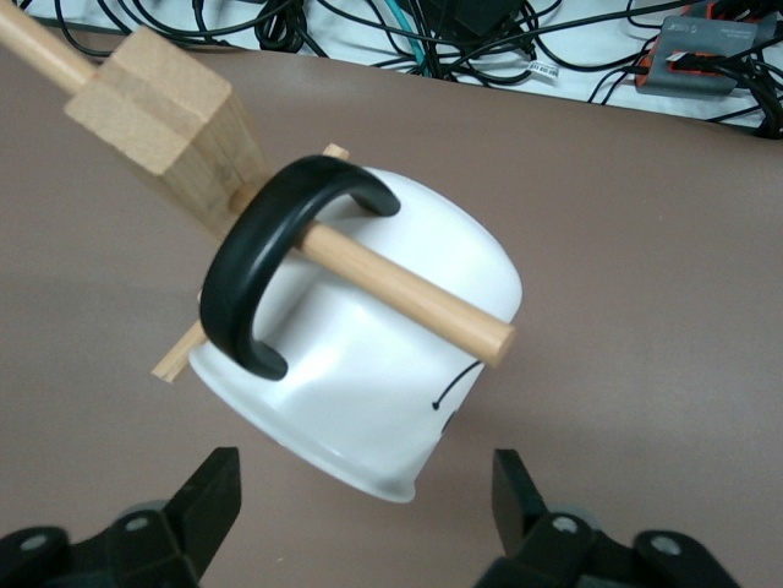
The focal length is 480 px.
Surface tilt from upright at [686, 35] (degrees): 67°
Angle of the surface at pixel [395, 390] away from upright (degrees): 66°
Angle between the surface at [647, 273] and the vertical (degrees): 90°
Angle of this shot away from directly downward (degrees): 11°
